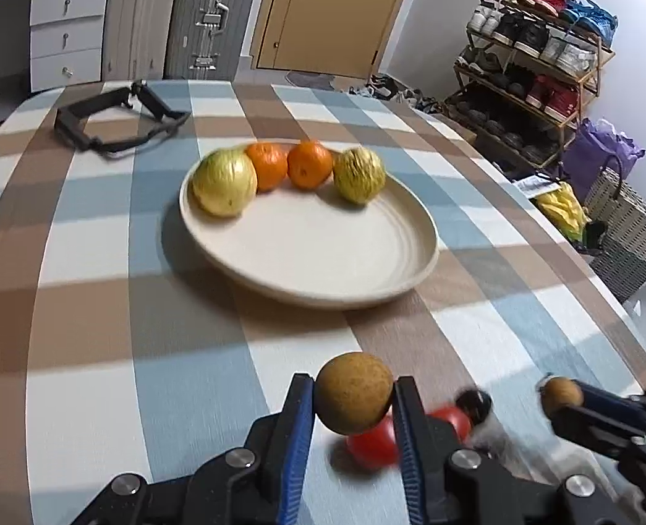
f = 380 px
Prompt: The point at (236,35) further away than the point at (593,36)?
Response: Yep.

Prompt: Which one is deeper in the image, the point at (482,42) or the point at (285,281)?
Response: The point at (482,42).

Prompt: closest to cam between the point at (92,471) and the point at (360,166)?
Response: The point at (92,471).

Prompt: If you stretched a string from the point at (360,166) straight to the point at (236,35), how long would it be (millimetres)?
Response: 1558mm.

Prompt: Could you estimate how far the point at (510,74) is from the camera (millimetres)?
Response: 1440mm.

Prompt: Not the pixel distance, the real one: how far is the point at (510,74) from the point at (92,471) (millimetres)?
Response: 1886mm.

